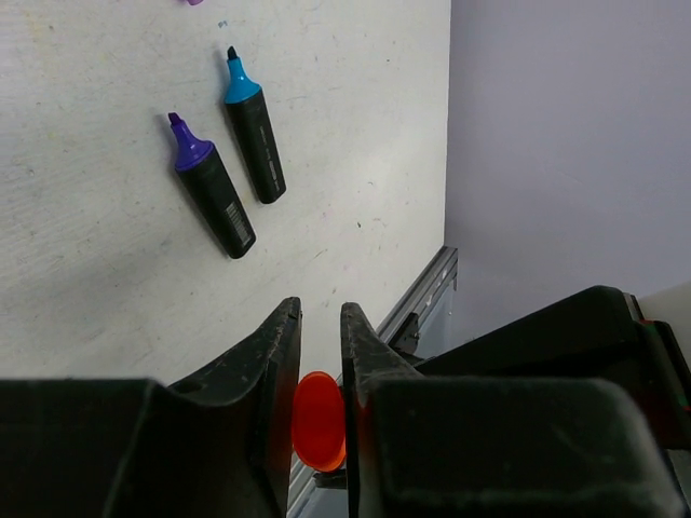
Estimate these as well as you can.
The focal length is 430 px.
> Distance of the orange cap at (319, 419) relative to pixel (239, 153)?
Roughly 196 millimetres
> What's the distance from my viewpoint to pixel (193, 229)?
Roughly 254 millimetres
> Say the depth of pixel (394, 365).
Roughly 88 millimetres
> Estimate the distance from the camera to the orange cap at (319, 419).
Roughly 126 millimetres
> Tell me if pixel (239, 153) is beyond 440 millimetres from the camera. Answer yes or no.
No
